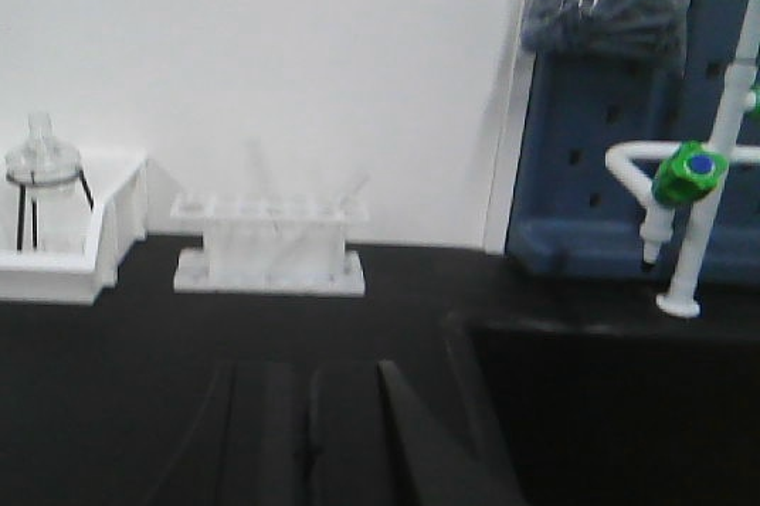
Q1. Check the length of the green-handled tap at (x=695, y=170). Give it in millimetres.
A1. 54 millimetres

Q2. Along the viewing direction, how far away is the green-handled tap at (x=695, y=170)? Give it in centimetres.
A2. 53.0 centimetres

